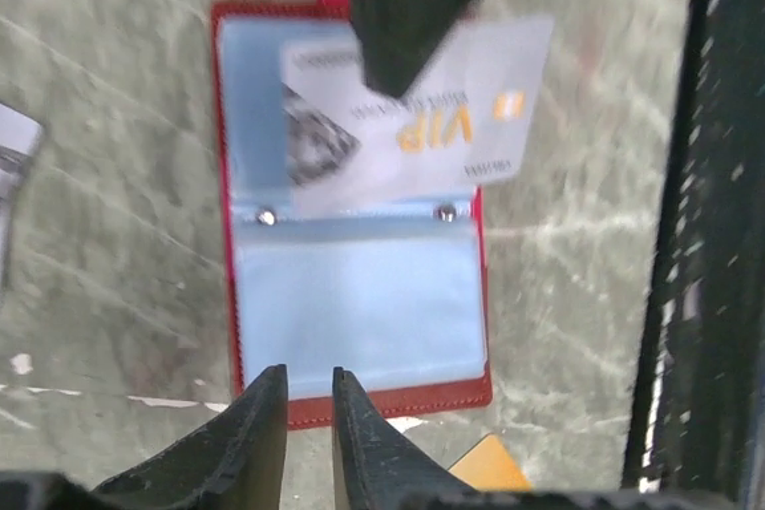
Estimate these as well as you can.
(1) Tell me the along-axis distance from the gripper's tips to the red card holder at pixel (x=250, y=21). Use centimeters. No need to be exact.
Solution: The red card holder at pixel (x=250, y=21) is 13 cm ahead.
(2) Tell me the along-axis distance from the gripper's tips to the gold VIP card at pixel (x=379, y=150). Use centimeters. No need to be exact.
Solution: The gold VIP card at pixel (x=379, y=150) is 7 cm ahead.
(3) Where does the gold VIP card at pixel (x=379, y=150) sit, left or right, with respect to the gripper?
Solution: Confirmed: right.
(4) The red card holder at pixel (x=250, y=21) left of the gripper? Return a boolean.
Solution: true
